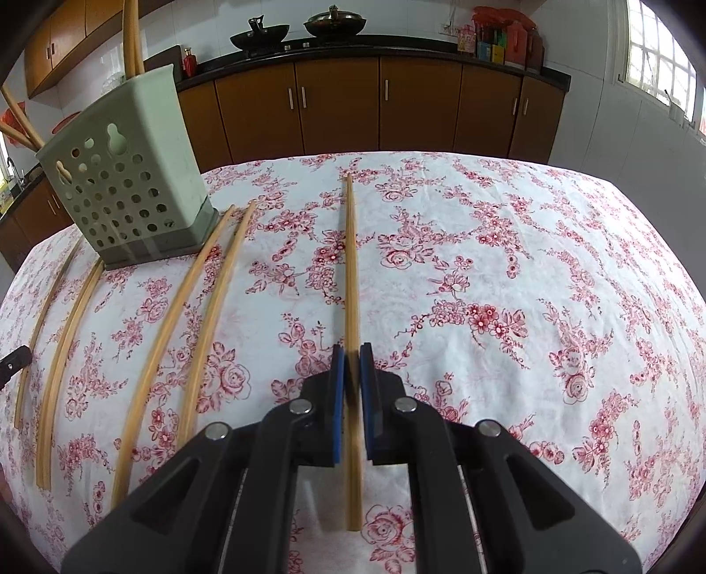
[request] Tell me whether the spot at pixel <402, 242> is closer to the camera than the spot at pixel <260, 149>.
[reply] Yes
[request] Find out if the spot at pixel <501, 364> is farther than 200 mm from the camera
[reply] No
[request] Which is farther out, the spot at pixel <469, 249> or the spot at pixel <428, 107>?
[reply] The spot at pixel <428, 107>
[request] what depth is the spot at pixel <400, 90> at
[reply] 989 mm
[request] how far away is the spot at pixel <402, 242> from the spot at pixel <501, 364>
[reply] 103 mm
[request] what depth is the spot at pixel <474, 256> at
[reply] 173 mm
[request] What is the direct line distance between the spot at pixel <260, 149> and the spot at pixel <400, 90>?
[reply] 724 mm
